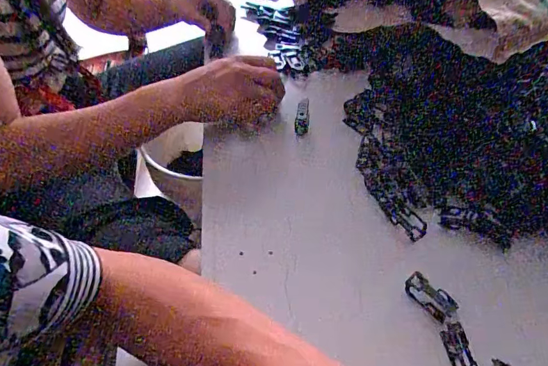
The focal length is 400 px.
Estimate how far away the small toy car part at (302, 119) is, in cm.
47.4
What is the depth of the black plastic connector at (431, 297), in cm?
31.8
